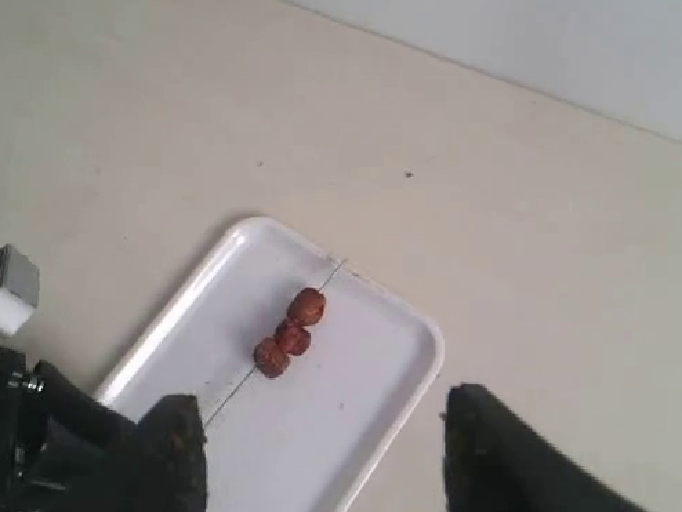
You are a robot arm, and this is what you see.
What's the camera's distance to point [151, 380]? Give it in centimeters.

50.0 centimeters

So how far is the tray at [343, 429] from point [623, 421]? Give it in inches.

7.1 inches

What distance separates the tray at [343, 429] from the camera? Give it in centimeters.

46.9 centimeters

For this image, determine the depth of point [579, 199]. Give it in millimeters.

511 millimeters

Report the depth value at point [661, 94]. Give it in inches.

18.7 inches

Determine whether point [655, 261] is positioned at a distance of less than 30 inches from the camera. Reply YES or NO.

YES

